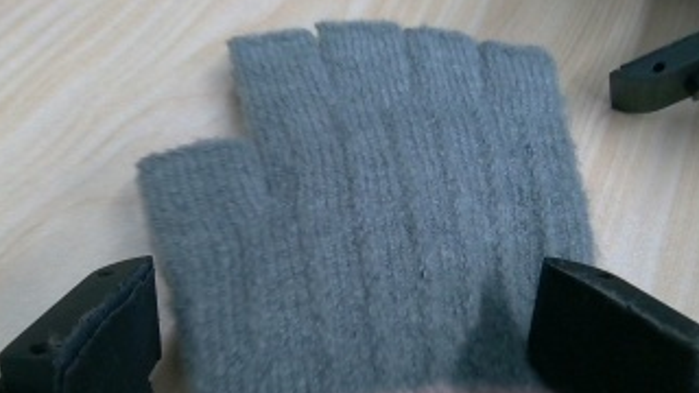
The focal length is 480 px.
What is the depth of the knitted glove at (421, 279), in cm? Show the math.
Physical size ≈ 9.8 cm
Endpoints: (179, 328), (590, 245)
Apparent size = √((590 − 179)² + (328 − 245)²) = 419 px
Depth = focal length × physical size / apparent size = 480 × 9.8 / 419 = 11.2 cm
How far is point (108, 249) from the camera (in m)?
0.12
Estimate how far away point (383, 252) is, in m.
0.12
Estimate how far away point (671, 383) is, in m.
0.07
